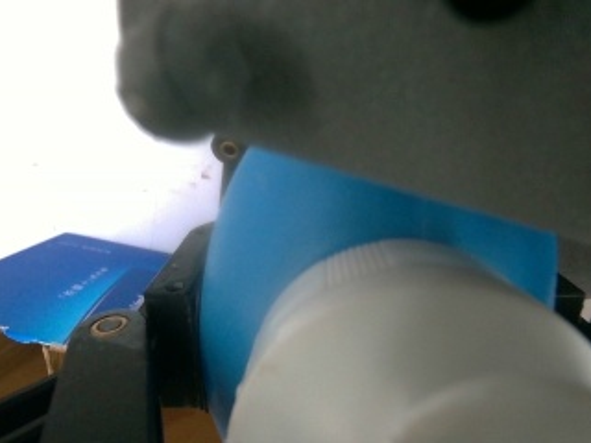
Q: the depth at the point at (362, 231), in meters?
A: I'd say 0.081 meters.
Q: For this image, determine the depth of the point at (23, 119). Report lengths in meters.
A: That's 0.353 meters.
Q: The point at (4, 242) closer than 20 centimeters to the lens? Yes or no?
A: No
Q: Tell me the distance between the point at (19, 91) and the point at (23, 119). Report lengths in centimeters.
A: 2.3 centimeters
